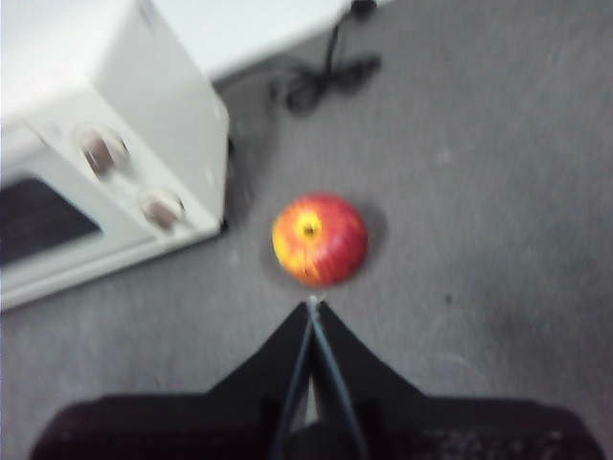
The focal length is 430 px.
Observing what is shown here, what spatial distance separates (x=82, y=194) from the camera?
1.184 ft

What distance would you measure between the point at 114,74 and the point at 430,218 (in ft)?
0.89

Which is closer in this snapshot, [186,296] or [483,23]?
[186,296]

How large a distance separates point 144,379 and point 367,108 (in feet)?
1.17

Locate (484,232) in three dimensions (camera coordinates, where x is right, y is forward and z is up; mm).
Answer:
(132, 337, -3)

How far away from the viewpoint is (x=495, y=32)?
1.586 ft

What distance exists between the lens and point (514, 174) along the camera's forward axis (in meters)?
0.36

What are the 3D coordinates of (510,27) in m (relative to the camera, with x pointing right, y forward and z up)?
(0.217, 0.477, 0.222)

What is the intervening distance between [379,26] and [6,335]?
0.59 meters

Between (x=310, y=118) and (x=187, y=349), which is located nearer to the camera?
(x=187, y=349)

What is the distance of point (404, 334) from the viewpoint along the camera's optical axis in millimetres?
311

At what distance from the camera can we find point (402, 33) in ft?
1.82

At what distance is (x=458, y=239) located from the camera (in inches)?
13.47

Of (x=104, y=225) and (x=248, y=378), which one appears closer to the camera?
(x=248, y=378)

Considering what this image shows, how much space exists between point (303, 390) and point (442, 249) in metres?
0.26

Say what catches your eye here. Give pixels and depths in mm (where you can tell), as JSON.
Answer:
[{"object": "cord", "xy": [327, 81]}, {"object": "apple", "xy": [319, 238], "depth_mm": 327}]

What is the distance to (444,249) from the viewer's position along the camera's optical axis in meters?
0.34

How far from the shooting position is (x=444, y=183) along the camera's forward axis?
38.1 centimetres
